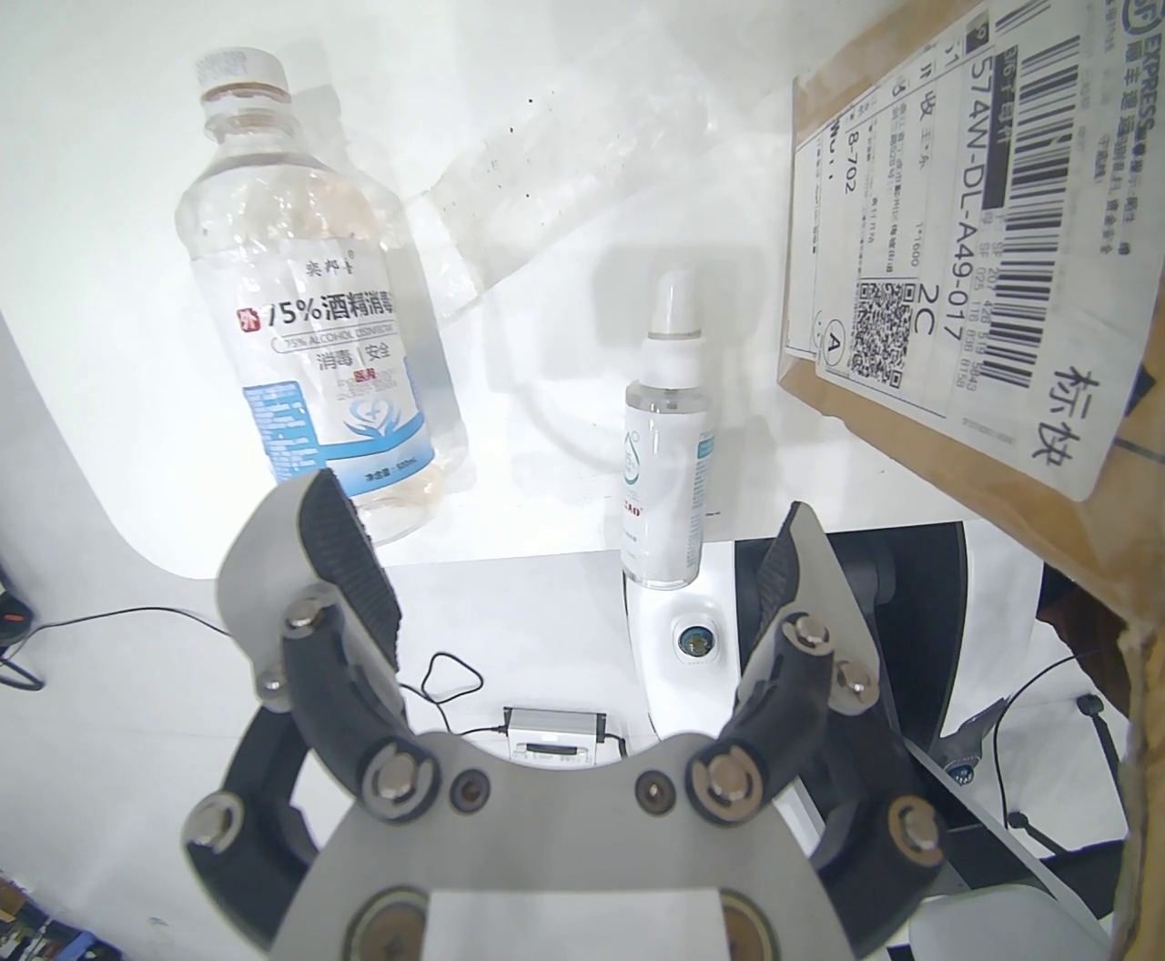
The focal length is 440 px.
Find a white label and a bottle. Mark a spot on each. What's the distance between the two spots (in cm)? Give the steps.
White label: pixel (305, 318), depth ≈ 14.5 cm
Bottle: pixel (277, 235), depth ≈ 13.5 cm
Gap across the image ≈ 2.5 cm
Depth gap = 14.5 - 13.5 = 1.0 cm
Straight-line distance = √(gap across the image² + depth gap²) = √(2.5² + 1.0²) = 2.7 cm
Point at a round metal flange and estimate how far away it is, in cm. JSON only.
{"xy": [386, 929], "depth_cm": 4.7}
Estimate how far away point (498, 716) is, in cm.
121.3
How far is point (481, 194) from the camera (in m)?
0.174
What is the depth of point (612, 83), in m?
0.155
